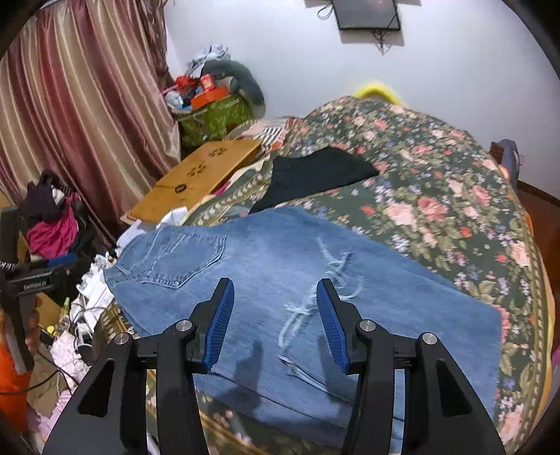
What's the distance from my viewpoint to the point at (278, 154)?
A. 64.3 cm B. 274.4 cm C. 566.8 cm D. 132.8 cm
A
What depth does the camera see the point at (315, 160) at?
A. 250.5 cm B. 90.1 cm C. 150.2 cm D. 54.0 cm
D
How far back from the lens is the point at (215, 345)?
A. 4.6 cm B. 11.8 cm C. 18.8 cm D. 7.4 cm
D
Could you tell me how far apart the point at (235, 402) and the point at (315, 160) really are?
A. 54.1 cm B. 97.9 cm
A
